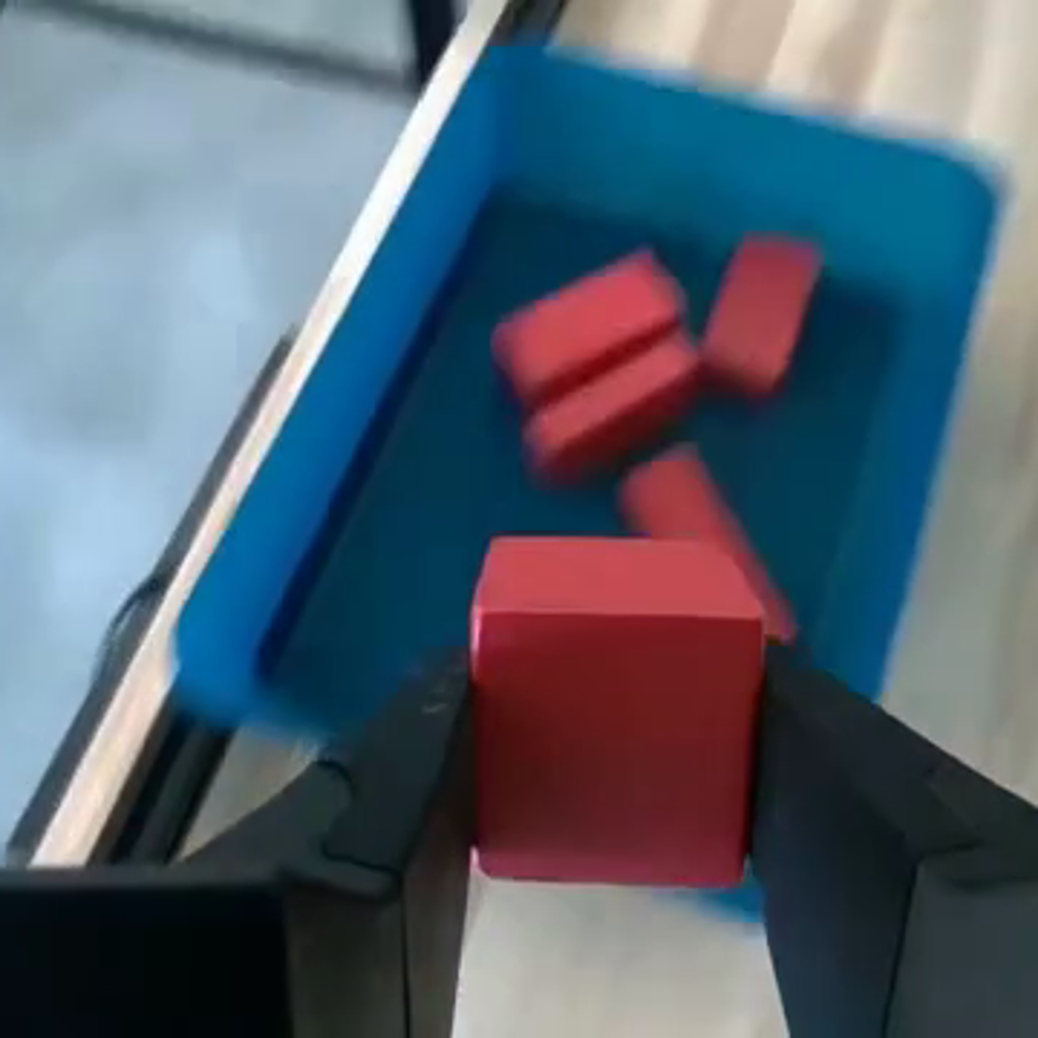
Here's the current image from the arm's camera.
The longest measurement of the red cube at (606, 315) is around 6.7 centimetres.
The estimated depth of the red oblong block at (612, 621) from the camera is 9.2 centimetres.
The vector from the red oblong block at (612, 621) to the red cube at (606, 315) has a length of 24.6 centimetres.
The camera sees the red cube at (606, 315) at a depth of 32.4 centimetres.
